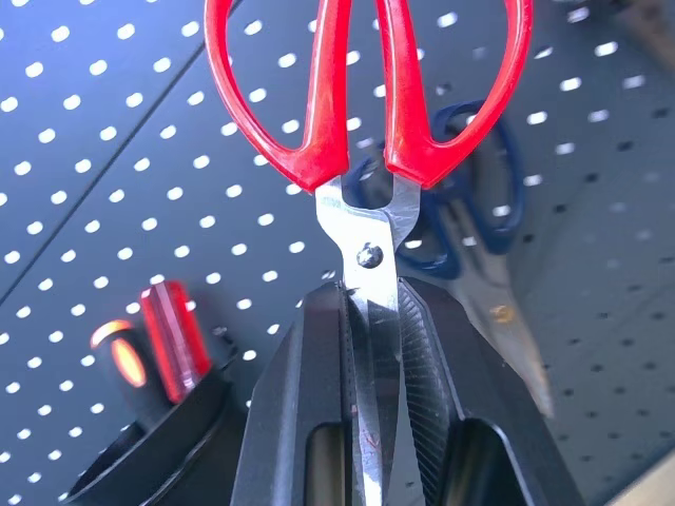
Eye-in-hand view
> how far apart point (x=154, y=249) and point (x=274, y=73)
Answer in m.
Roughly 0.115 metres.
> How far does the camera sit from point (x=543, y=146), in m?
Roughly 0.220 metres.
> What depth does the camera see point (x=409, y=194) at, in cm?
Roughly 10.0 centimetres.
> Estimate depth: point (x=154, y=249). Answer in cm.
Roughly 23.0 centimetres.
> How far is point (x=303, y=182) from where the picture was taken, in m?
Roughly 0.101 metres.
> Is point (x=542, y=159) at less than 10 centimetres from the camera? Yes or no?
No.
